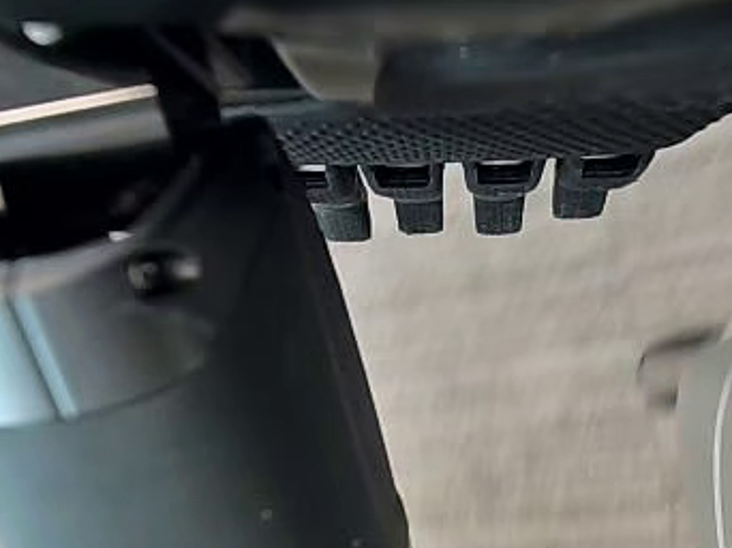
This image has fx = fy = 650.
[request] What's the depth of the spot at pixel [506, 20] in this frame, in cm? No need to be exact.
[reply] 5 cm.
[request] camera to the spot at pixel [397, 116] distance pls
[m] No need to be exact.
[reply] 0.07 m.
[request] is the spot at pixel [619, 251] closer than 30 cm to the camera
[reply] No.
